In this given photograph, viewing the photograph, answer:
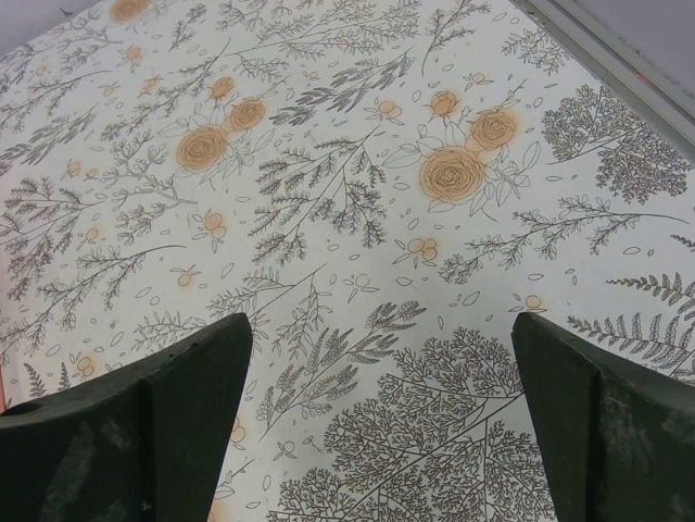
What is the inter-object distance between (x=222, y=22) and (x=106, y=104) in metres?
0.116

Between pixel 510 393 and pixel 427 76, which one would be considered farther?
pixel 427 76

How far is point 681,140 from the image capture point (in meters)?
0.254

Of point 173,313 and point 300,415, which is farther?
point 173,313

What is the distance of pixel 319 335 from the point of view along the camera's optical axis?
0.868 ft

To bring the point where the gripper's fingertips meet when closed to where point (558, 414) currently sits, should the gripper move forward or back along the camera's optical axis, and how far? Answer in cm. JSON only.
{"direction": "back", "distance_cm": 4.0}

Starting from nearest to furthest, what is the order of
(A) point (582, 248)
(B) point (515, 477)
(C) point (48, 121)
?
(B) point (515, 477), (A) point (582, 248), (C) point (48, 121)

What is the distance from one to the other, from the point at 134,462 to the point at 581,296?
0.718 feet

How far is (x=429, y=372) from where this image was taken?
0.787 ft

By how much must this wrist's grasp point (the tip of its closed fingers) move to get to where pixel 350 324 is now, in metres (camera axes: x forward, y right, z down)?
(0.114, -0.009, 0.015)

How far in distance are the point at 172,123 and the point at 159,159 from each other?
0.106ft

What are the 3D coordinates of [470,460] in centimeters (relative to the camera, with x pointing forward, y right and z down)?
(21.8, 5.9, 9.5)

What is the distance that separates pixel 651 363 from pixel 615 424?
16.4 centimetres

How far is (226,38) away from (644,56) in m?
0.324

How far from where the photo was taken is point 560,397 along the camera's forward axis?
0.107 m

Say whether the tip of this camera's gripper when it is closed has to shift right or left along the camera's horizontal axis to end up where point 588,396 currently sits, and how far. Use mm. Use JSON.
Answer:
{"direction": "right", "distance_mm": 39}

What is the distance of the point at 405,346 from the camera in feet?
0.817

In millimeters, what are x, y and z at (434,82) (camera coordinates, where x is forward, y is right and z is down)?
(316, 60, -121)

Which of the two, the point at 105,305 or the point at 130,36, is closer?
the point at 105,305

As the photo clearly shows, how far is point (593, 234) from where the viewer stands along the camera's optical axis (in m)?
0.245

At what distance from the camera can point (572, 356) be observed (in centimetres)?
10.1

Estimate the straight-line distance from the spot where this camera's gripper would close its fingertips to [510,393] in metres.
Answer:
0.113

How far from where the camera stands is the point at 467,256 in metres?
0.260

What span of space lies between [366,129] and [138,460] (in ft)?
0.869

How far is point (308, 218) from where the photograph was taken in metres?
0.298

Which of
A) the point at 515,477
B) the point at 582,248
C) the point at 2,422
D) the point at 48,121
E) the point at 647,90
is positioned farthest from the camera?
the point at 48,121

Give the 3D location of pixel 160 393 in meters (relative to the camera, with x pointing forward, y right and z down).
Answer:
(0.094, -0.036, 0.026)
